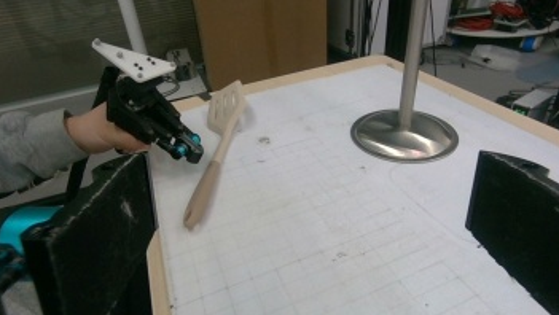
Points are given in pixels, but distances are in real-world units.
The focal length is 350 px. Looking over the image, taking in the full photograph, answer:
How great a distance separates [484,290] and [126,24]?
7.713 feet

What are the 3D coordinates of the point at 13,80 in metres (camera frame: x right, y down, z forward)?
(-1.868, -0.543, 2.377)

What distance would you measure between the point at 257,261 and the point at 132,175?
0.277m

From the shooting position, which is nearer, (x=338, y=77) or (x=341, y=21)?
(x=338, y=77)

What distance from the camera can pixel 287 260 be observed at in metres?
0.335

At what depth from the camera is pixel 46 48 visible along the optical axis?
235.8cm

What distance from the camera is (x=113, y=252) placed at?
6.9 cm

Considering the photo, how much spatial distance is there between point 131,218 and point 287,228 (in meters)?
0.304

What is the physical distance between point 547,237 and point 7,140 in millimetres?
546

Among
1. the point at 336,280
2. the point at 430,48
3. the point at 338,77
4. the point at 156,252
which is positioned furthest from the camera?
the point at 430,48

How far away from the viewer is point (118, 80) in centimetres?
44.9

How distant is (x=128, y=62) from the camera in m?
0.392

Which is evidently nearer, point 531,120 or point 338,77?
point 531,120

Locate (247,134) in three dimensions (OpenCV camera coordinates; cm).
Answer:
(-5.0, -3.6, 54.4)

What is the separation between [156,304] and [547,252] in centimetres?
30.9

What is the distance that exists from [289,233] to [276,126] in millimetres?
234

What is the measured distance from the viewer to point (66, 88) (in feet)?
8.280

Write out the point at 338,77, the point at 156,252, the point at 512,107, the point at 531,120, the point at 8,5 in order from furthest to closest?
the point at 8,5 → the point at 512,107 → the point at 338,77 → the point at 531,120 → the point at 156,252

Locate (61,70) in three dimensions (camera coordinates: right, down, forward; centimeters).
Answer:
(-158.1, -62.9, 246.0)

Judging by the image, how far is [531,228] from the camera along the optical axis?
0.072 meters

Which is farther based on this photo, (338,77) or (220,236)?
(338,77)

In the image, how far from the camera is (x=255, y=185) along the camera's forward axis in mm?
435

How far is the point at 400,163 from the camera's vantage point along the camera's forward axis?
0.450 metres
